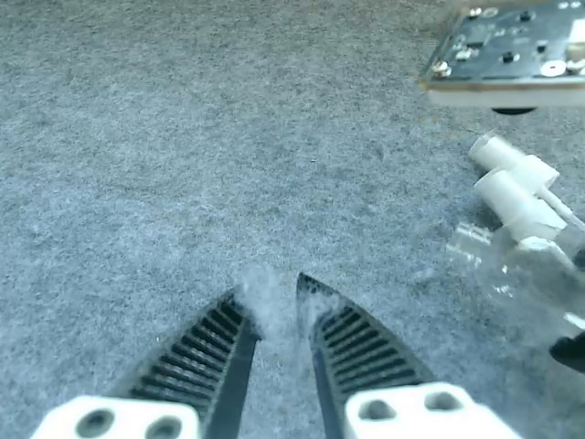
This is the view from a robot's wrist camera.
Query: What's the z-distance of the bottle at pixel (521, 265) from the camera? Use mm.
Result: From where the picture was taken, the bottle at pixel (521, 265) is about 191 mm away.
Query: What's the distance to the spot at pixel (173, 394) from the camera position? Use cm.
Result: Relative to the camera, the spot at pixel (173, 394) sits at a depth of 8.2 cm.
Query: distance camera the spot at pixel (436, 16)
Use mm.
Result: The spot at pixel (436, 16) lies at roughly 318 mm from the camera.
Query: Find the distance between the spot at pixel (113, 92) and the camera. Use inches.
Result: The spot at pixel (113, 92) has a depth from the camera of 11.0 in.
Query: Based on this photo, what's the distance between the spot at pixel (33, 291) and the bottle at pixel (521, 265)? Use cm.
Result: From the spot at pixel (33, 291) to the bottle at pixel (521, 265) it is 23.1 cm.
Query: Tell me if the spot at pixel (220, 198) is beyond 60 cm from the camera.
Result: Nope
